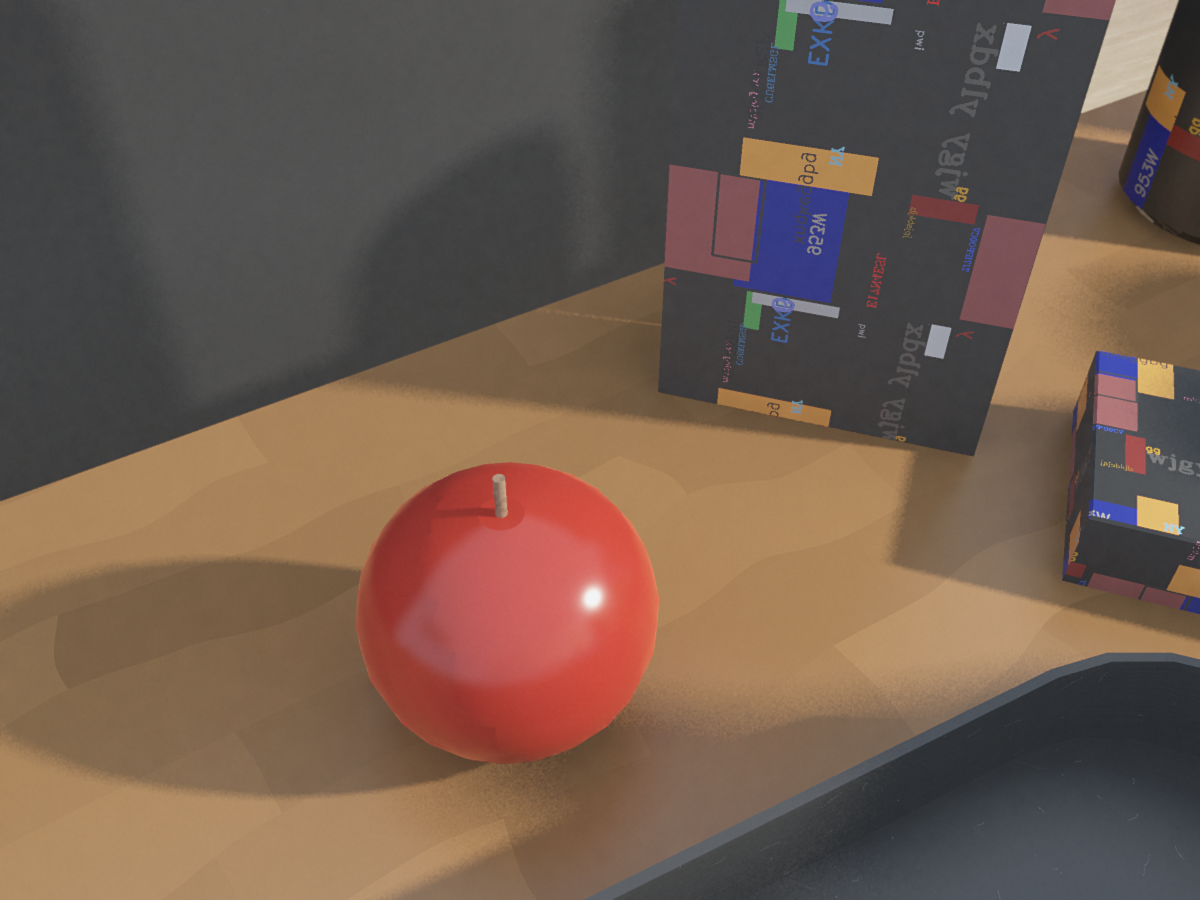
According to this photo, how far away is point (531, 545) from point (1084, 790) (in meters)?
0.14

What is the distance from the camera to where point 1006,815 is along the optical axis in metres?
0.25

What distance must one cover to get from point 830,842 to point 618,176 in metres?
0.43

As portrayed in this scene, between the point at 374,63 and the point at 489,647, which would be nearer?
the point at 489,647

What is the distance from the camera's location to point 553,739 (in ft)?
0.78

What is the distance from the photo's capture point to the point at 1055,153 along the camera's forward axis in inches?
10.78

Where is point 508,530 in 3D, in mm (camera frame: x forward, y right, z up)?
(233, -19, -16)

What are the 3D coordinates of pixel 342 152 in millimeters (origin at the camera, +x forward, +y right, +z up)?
(504, -114, 132)

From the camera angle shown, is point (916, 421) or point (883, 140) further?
point (916, 421)

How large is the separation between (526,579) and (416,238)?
0.36 meters

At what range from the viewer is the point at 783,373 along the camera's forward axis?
0.34m

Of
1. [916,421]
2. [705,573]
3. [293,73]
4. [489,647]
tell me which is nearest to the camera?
[489,647]

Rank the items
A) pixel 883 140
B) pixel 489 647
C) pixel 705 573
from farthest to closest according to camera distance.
pixel 705 573 → pixel 883 140 → pixel 489 647

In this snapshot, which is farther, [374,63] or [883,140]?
[374,63]

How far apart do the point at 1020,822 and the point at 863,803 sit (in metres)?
0.04

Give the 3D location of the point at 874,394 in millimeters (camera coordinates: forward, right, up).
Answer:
(337, 81, 16)

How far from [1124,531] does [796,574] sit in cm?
8.3

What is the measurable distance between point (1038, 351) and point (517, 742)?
237mm

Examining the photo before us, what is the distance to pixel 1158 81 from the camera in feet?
1.37

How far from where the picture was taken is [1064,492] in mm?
331

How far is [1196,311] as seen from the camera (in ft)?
1.30

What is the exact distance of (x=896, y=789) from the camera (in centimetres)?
23.9

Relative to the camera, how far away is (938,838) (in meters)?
0.25
